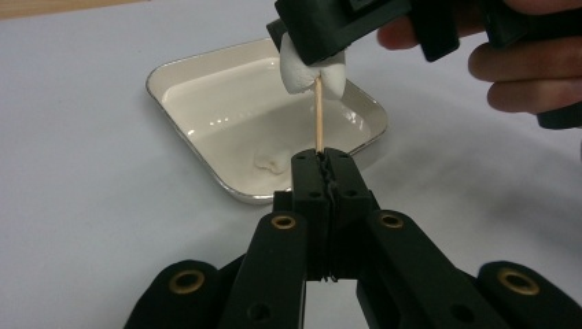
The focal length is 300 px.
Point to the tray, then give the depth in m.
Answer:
(206, 67), 0.259 m

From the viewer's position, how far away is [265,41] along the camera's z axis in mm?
286

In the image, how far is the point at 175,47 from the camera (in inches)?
11.30

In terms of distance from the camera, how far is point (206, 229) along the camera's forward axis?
17.5cm

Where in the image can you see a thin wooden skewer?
[317,117]

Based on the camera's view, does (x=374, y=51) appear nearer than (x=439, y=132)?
No

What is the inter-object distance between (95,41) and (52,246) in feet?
0.67

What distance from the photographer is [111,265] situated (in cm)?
15.4

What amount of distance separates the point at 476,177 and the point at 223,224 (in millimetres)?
203

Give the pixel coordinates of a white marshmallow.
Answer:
[309, 67]

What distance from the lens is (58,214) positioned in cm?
16.7

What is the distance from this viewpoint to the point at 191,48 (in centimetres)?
28.9

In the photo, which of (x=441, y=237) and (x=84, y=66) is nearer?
(x=441, y=237)

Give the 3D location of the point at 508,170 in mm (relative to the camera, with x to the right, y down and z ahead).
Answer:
(185, 5, 252)

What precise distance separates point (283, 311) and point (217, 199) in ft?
0.48

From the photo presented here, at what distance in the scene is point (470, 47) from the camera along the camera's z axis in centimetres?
39.4

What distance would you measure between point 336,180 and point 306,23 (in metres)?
0.05

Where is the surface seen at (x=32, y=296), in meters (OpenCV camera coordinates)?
(-0.123, 0.063, 0.140)

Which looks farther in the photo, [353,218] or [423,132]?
[423,132]

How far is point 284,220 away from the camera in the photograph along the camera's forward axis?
0.248 ft
